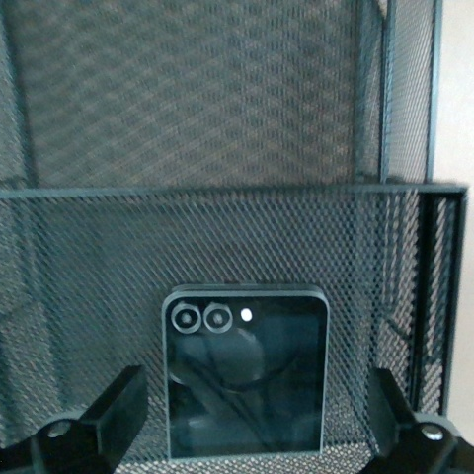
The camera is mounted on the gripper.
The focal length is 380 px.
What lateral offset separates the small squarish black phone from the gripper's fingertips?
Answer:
8 millimeters to the left
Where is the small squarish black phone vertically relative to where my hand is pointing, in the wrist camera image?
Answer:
6 millimeters down
